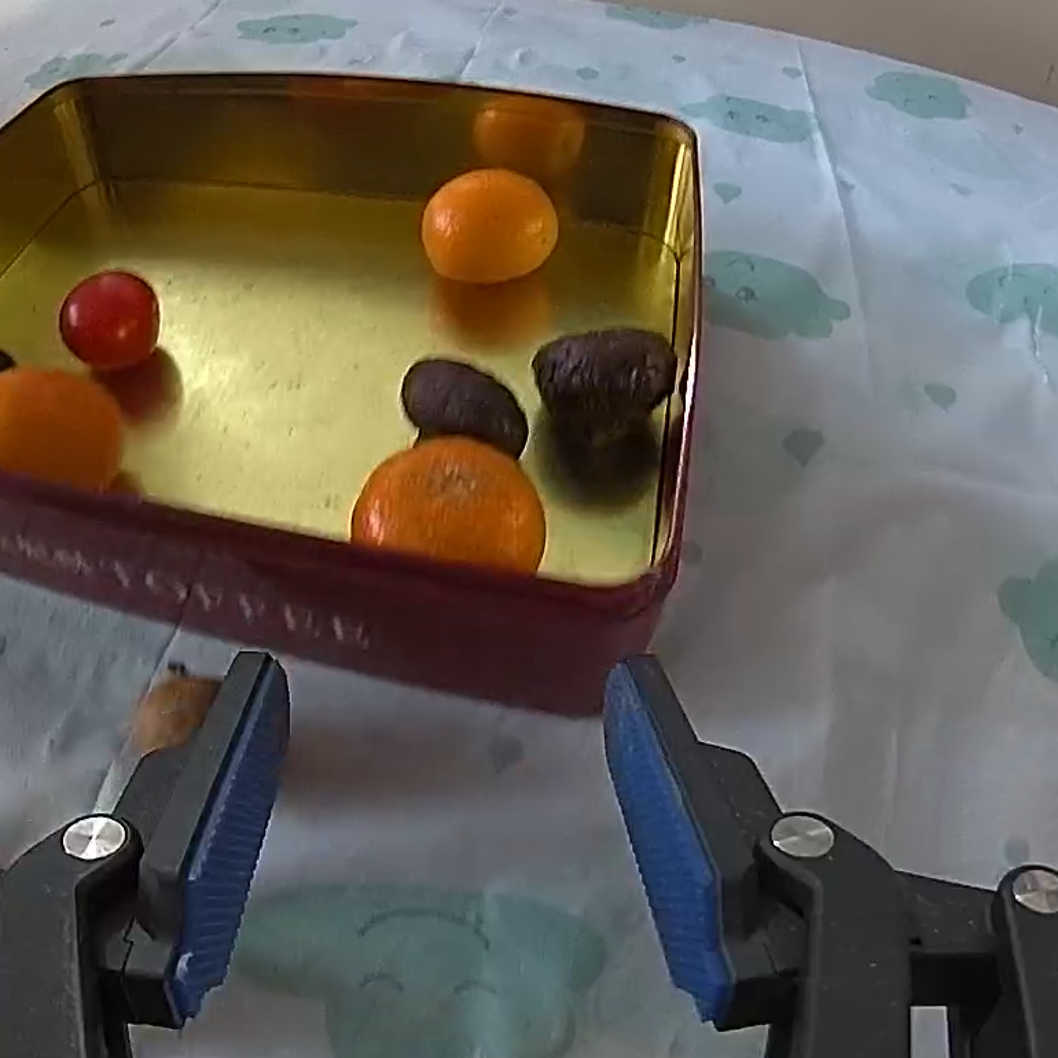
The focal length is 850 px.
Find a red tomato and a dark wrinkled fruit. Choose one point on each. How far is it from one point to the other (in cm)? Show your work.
Red tomato: pixel (109, 316), depth ≈ 22.6 cm
Dark wrinkled fruit: pixel (452, 397), depth ≈ 19.2 cm
Difference across the image ≈ 10.1 cm
Depth difference = 22.6 − 19.2 = 3.4 cm
Straight-line distance = √(difference across the image² + depth difference²) = √(10.1² + 3.4²) = 10.7 cm
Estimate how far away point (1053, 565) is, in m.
0.189
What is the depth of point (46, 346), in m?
0.250
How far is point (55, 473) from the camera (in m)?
0.182
